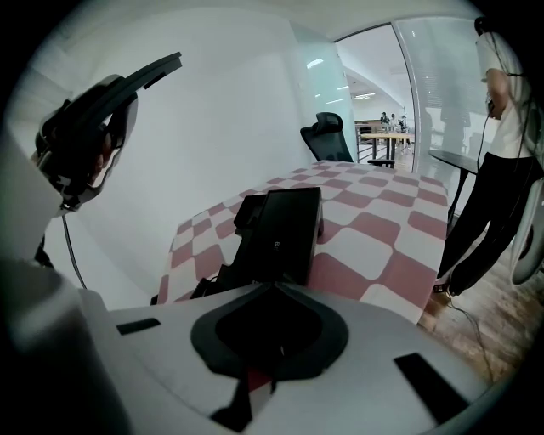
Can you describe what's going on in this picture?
A wide-angle camera on a gripper looks across a covered table in a white-walled room, with a black device in front of it and another piece of equipment at the left. A person in a light top and dark trousers stands on the right. Behind the table are an office chair and a glass doorway leading to a bright area with more tables and people.
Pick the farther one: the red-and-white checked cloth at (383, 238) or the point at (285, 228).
red-and-white checked cloth
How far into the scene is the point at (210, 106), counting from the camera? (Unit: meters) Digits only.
0.714
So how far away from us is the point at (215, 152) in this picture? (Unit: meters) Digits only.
0.869
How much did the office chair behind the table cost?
I can't tell from the photo.
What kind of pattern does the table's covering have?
A checkered pattern.
